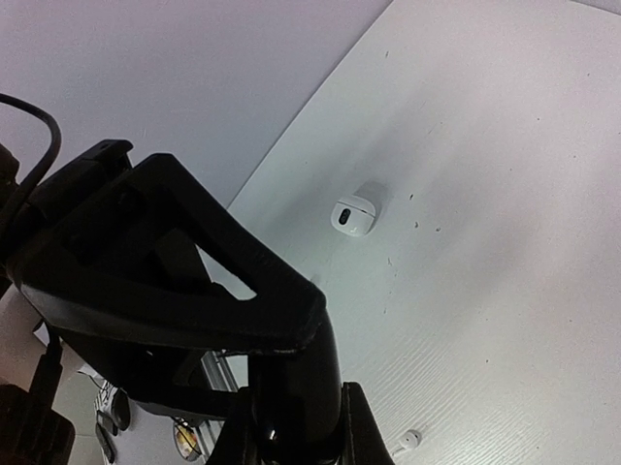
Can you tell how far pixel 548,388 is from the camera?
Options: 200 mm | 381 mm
200 mm
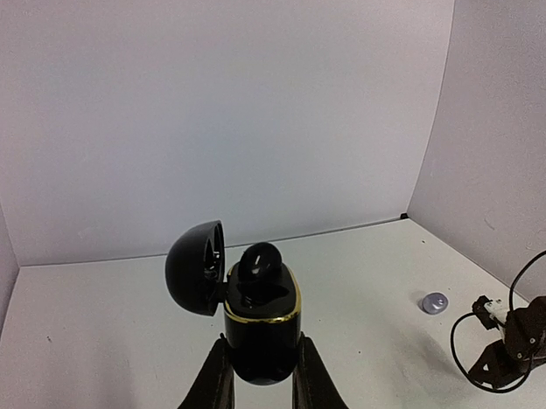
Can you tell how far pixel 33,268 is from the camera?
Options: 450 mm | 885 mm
450 mm
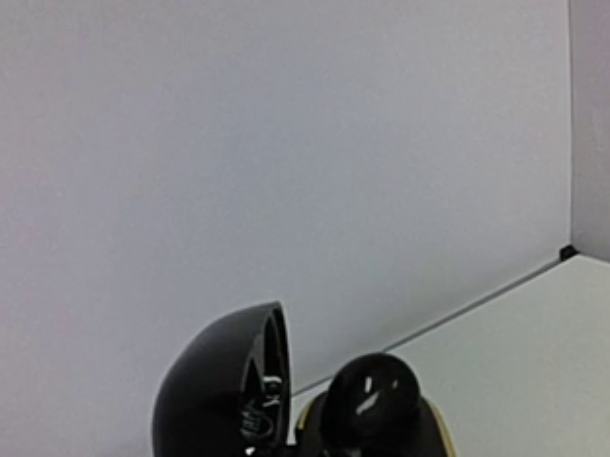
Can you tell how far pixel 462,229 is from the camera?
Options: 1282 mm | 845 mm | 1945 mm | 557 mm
845 mm
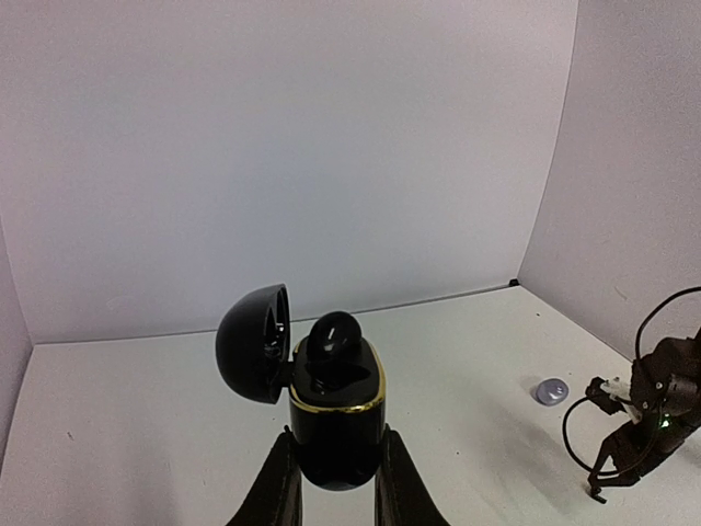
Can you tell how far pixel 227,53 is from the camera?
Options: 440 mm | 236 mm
440 mm
